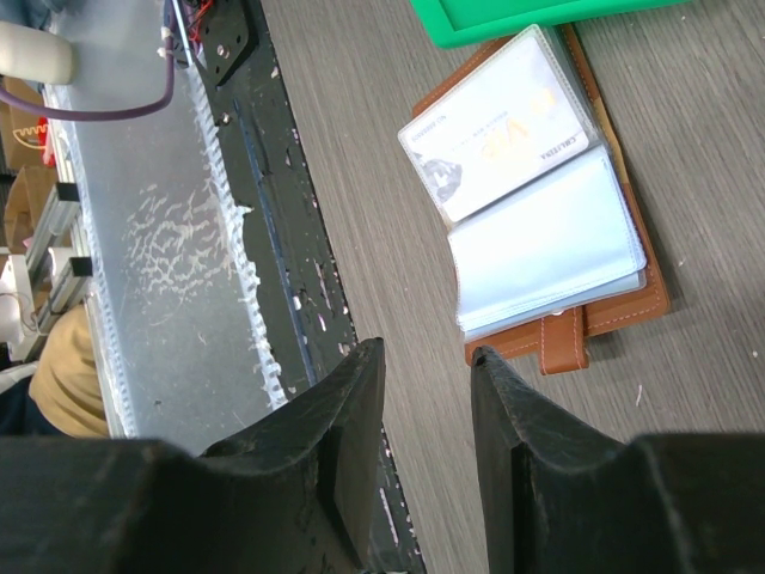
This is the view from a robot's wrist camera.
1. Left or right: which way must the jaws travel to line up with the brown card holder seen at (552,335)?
Right
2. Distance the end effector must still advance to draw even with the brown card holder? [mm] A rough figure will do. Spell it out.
Fifty-one millimetres
